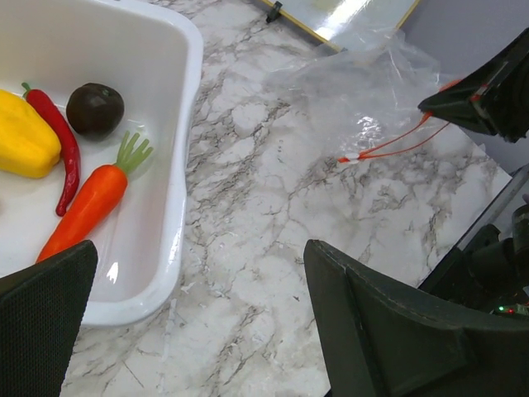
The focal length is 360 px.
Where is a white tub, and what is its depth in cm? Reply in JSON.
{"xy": [57, 45], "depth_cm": 38.8}
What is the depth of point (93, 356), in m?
0.331
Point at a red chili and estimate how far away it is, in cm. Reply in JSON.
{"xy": [40, 101], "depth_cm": 41.0}
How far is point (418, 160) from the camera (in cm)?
59.5
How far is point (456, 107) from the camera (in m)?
0.380
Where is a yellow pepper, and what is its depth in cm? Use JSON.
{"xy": [8, 136], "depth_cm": 34.6}
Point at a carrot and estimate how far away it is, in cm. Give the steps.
Pixel: (103, 189)
Edges: (78, 191), (110, 212)
Size in pixels = √((110 − 78)² + (212 − 191)²) = 38 px
Real size ≈ 3.8 cm
Depth = focal length × real size ÷ size in pixels = 360 × 3.8 ÷ 38 = 36.0 cm
